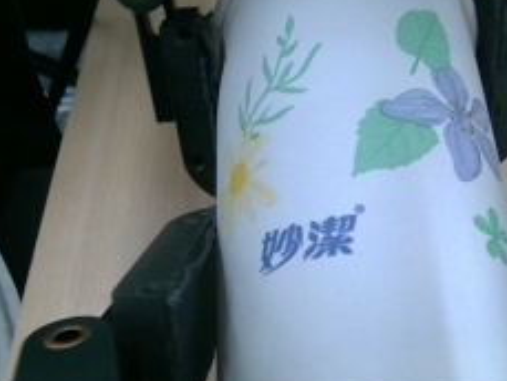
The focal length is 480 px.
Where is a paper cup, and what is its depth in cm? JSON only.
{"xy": [381, 351], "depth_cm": 5.9}
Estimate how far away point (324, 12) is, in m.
0.077
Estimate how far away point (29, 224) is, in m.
0.290
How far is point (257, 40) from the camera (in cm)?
8.1
